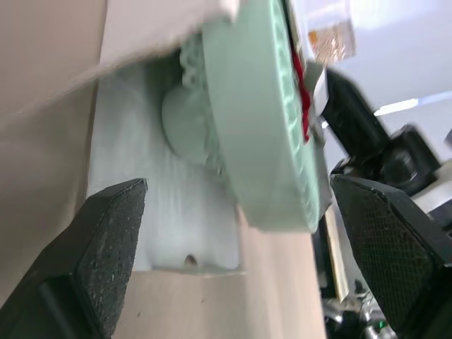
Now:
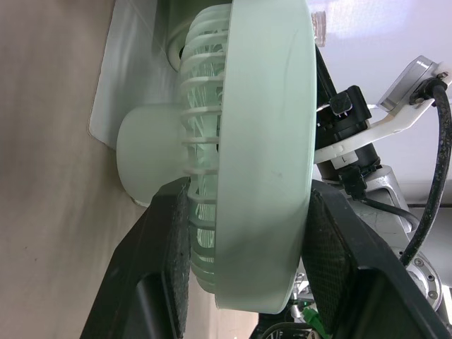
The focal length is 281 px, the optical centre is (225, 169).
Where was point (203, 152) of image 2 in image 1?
moved
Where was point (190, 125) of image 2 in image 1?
moved
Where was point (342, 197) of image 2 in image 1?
on the gripper
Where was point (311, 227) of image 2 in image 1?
on the gripper
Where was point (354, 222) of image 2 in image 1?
on the gripper
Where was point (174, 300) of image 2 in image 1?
on the gripper
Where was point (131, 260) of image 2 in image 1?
on the gripper
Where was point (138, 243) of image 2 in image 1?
on the gripper
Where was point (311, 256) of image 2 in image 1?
on the gripper
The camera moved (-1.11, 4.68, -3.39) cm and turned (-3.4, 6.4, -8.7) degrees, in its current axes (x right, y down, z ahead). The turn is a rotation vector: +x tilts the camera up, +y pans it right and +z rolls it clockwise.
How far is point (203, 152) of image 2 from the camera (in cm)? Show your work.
In image 1: it moved, so can't triangulate
Estimated depth ≈ 8.0 cm
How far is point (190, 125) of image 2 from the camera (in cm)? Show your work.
In image 1: it moved, so can't triangulate
Estimated depth ≈ 8.0 cm
